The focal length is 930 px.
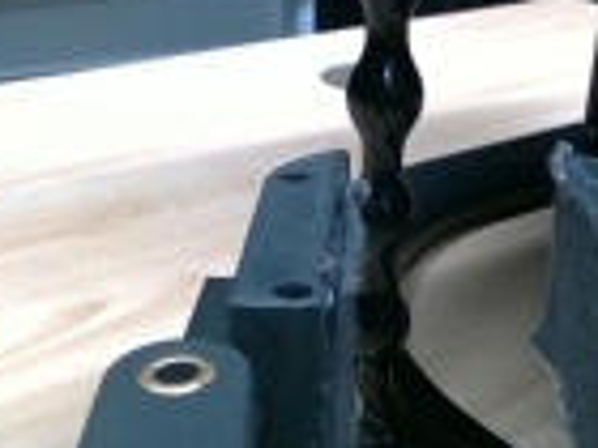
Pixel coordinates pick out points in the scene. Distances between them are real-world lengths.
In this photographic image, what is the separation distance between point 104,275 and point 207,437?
27.9 centimetres

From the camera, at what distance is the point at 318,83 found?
20.47 inches

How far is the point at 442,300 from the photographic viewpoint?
0.320 meters

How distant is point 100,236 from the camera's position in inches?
14.21

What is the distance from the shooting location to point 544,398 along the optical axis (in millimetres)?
272

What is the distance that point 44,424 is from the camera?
26.6 cm

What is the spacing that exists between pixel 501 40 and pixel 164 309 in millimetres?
364

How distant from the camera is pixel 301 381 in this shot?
7.8 cm

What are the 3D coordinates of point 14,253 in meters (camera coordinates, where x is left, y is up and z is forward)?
(0.104, -0.011, 0.350)

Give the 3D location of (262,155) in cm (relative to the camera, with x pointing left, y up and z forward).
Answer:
(1.6, 3.2, 42.8)

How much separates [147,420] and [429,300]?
0.260m

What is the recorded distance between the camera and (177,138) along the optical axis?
1.472 feet

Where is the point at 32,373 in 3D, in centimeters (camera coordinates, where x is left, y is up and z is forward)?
(8.0, -4.4, 28.7)

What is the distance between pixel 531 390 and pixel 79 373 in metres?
0.136

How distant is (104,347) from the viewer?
0.978ft

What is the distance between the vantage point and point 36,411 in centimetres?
27.1
